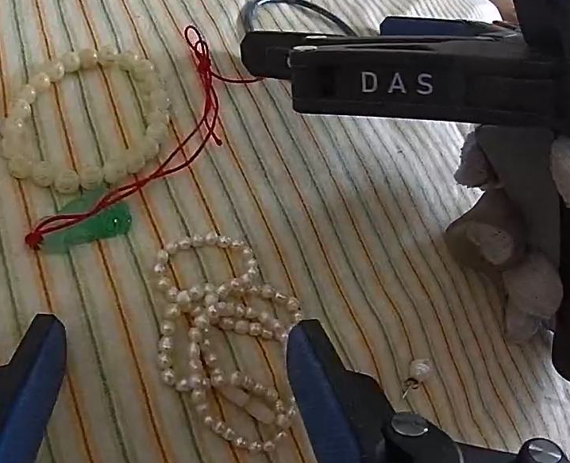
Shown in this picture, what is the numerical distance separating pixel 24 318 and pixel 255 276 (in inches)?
2.74

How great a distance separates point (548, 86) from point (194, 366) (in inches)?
4.90

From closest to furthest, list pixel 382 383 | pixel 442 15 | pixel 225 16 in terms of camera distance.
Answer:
pixel 382 383 → pixel 225 16 → pixel 442 15

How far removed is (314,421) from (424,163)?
0.152m

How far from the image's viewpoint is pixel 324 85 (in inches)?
5.36

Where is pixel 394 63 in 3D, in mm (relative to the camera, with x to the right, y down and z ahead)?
(33, -46, 131)

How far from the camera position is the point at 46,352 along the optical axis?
0.095 meters

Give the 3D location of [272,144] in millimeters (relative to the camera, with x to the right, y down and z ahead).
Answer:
(-4, -32, 182)

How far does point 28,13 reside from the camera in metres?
0.161

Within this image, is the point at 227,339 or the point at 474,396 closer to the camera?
the point at 227,339

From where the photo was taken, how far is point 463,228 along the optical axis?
0.609ft

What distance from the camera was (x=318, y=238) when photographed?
172 mm

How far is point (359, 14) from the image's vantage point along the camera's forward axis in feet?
0.862

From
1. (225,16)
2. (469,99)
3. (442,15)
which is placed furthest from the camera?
(442,15)

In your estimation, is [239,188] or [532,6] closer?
[532,6]

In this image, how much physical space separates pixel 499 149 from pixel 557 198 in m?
0.028

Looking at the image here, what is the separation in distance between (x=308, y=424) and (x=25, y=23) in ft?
0.561

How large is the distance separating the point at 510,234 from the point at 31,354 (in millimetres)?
162

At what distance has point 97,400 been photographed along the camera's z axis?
4.48 inches

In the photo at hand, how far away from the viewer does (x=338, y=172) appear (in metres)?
0.191

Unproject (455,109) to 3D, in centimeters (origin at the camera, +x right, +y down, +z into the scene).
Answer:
(5.0, -3.3, 13.0)

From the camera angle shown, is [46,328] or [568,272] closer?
[46,328]

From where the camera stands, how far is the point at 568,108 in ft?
0.392
